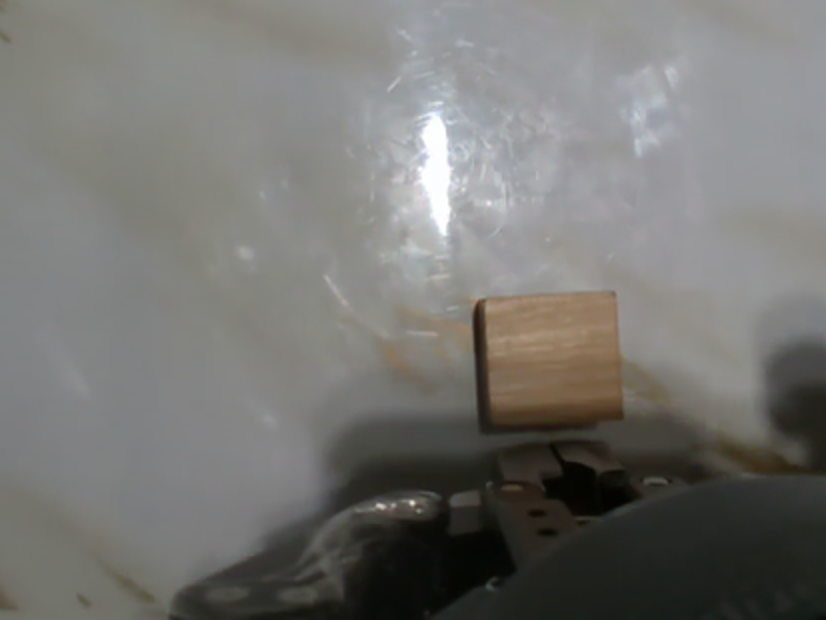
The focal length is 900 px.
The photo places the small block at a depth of eight inches.
